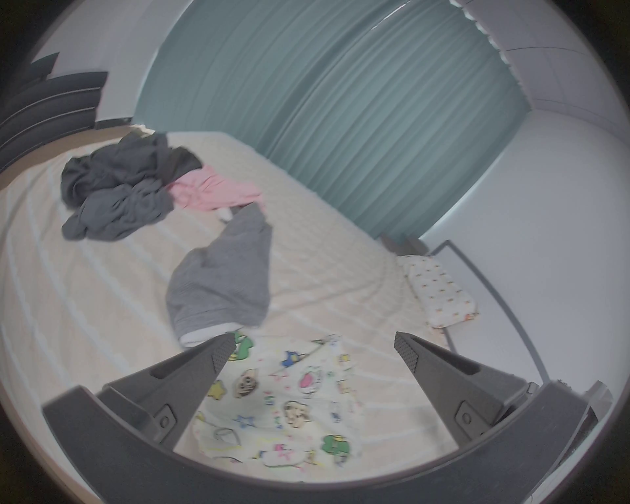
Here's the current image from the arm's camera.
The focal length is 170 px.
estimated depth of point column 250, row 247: 32.8 centimeters
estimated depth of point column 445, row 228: 144.1 centimeters
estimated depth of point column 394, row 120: 106.6 centimeters
